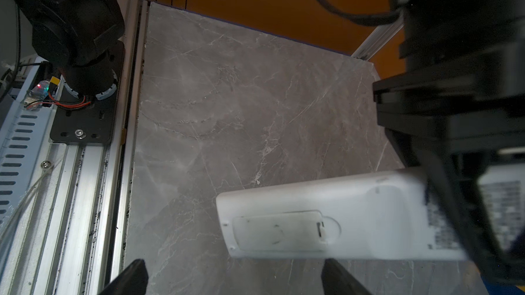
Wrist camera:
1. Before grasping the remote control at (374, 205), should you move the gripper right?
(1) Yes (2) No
(1) Yes
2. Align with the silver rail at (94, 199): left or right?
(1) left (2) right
(1) left
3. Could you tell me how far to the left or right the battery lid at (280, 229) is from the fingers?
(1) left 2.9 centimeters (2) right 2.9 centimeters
(2) right 2.9 centimeters
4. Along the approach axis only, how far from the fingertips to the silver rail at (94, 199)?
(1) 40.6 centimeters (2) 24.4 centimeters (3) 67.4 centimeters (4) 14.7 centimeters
(4) 14.7 centimeters
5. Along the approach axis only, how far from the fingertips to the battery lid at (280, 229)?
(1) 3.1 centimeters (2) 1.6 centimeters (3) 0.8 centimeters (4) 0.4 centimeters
(1) 3.1 centimeters
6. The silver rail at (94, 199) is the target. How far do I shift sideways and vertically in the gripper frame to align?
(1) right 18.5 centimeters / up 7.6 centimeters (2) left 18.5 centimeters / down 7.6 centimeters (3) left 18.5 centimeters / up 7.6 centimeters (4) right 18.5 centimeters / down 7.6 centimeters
(2) left 18.5 centimeters / down 7.6 centimeters
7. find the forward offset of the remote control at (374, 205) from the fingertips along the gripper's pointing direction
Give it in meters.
0.023 meters
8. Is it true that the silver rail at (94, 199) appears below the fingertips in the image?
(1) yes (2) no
(2) no
